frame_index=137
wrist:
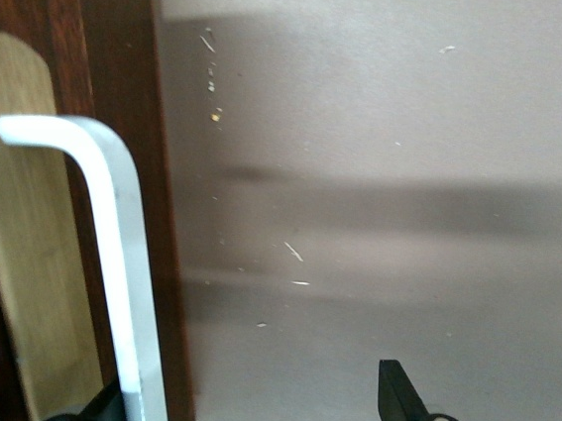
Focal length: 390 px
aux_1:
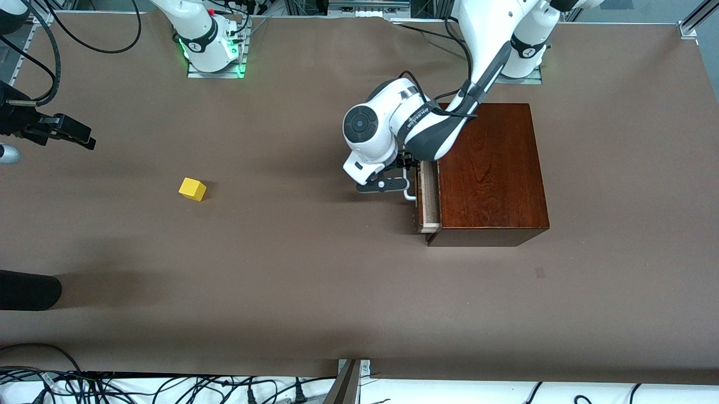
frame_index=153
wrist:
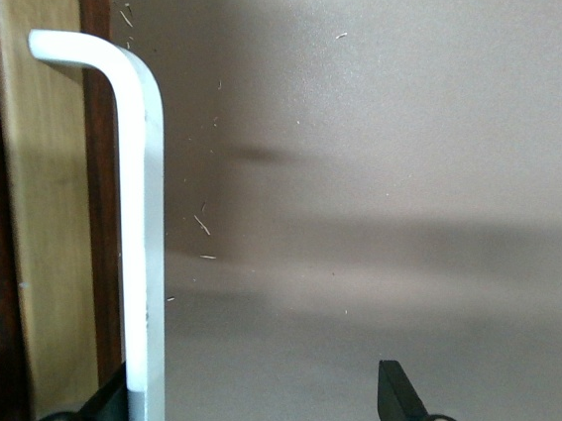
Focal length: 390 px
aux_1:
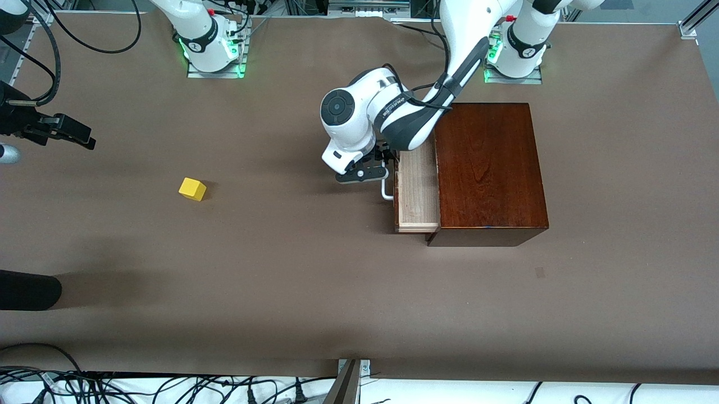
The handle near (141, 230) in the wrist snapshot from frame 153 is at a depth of 109 millimeters.
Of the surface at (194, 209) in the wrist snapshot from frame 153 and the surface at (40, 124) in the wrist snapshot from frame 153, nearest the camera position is the surface at (40, 124) in the wrist snapshot from frame 153.
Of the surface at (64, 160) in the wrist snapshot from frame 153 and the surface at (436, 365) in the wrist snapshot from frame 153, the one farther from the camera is the surface at (436, 365) in the wrist snapshot from frame 153.
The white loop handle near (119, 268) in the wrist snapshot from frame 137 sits 115 millimeters from the camera.
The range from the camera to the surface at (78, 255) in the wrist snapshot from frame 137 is 148 millimeters.
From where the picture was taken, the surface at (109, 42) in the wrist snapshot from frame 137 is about 191 millimeters away.
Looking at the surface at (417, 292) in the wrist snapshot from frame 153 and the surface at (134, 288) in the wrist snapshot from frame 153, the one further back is the surface at (417, 292) in the wrist snapshot from frame 153.
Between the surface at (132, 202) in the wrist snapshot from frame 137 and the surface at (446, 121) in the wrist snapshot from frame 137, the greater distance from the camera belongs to the surface at (446, 121) in the wrist snapshot from frame 137.
